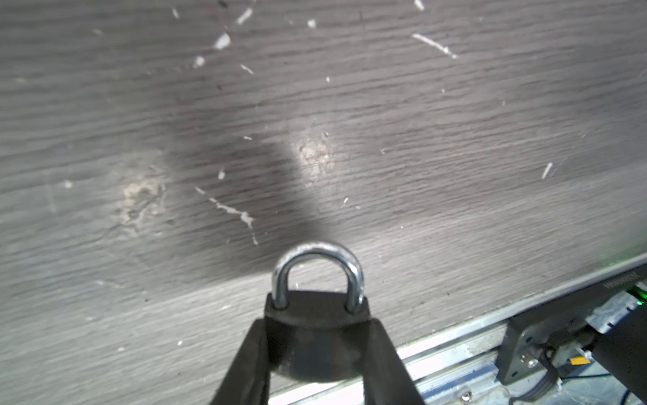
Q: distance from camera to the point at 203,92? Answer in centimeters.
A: 7.8 cm, roughly.
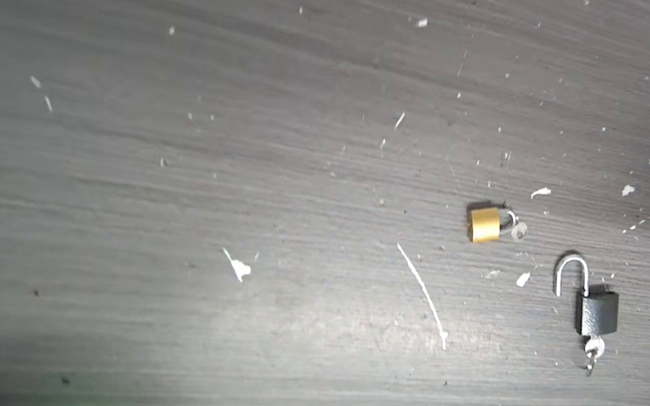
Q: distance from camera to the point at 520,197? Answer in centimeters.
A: 27.9 cm, roughly.
